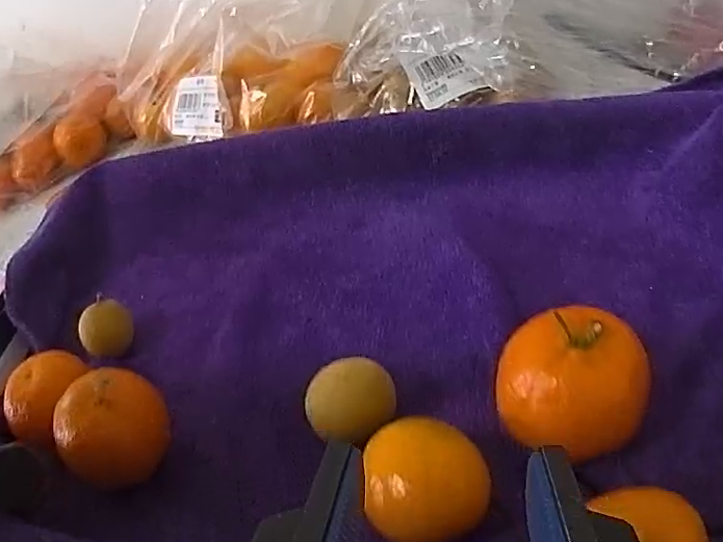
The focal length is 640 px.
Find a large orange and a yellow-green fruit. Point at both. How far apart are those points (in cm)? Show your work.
Large orange: pixel (111, 430), depth ~ 18.0 cm
Yellow-green fruit: pixel (349, 397), depth ~ 18.2 cm
Gap across the image ~ 7.8 cm
Depth gap = 18.2 - 18.0 = 0.2 cm
Total distance = sqrt(gap across the image**2 + depth gap**2) = sqrt(7.8**2 + 0.2**2) = 7.8 cm
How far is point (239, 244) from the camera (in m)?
0.280
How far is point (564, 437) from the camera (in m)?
0.161
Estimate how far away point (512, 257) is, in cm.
23.8
